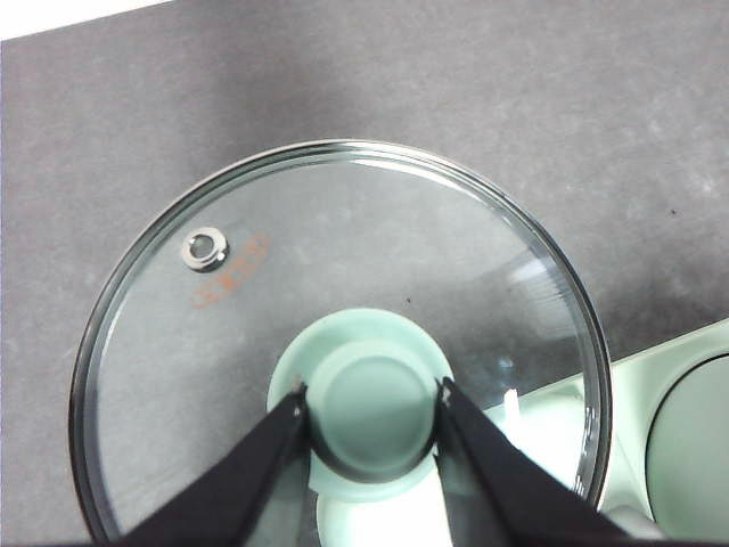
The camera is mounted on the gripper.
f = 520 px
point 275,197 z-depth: 15.2 cm
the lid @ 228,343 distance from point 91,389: 3.7 cm
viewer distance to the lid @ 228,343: 15.6 cm
